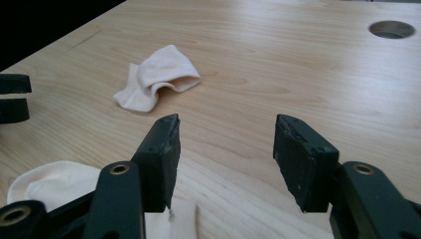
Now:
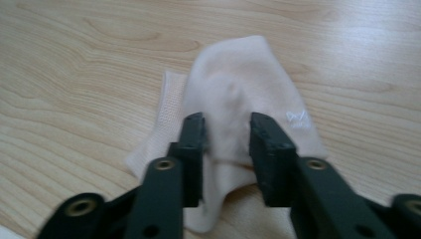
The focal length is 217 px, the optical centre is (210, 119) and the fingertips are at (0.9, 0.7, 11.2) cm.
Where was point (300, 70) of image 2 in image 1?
[316, 99]
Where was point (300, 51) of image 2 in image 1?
[315, 88]
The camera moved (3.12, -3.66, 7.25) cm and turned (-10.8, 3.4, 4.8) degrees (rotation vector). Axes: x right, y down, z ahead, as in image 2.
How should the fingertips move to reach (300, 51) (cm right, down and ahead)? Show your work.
Same point in image 1: (315, 88)
Lens distortion: small, but the parallax is too slight for a reliable depth
Depth ≈ 15.7 cm
Right of the camera = (x - centre x) * depth / focal length = (300 - 210) * 15.7 / 217 = 6.5 cm
Down from the camera = (y - centre y) * depth / focal length = (51 - 119) * 15.7 / 217 = -4.9 cm
From the fingertips = (right, down, depth) - fingertips = (6.5, -4.9, 15.7) - (0.9, 0.7, 11.2) = (5.6, -5.6, 4.5) cm
Between the fingers? no
